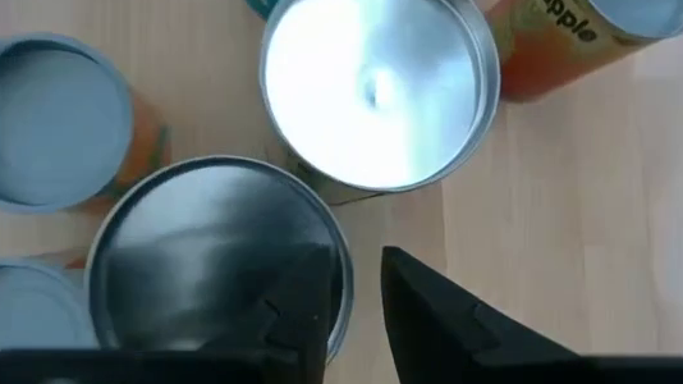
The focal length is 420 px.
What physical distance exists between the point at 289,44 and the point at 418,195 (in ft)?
0.55

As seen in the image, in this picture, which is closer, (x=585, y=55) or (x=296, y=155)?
(x=296, y=155)

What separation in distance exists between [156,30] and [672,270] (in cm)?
35.3

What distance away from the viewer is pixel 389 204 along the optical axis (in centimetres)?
26.1

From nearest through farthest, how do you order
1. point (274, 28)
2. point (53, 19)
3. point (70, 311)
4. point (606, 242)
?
point (274, 28), point (70, 311), point (53, 19), point (606, 242)

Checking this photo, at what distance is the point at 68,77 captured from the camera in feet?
0.48

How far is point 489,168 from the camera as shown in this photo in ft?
0.90

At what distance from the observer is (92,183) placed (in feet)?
0.47

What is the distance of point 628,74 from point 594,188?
0.09 m

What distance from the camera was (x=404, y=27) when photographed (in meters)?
0.12

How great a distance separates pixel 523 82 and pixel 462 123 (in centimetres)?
15.3

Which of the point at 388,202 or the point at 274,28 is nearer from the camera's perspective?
the point at 274,28

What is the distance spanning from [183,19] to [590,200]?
273 millimetres

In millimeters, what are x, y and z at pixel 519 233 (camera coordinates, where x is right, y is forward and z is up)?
(114, 275, -27)

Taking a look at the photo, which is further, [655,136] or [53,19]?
[655,136]

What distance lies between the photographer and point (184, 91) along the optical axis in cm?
20.1

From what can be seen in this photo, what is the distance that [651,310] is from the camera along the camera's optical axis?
28.7 cm

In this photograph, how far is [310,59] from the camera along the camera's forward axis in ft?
0.39

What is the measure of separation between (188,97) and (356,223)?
120 mm

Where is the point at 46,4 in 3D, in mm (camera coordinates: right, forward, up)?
(-144, 193, 92)

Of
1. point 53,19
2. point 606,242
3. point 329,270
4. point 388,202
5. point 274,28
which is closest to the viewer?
point 329,270

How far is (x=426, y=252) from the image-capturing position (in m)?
0.26

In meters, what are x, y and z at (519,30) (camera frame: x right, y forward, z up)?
(0.094, 0.224, 0.085)
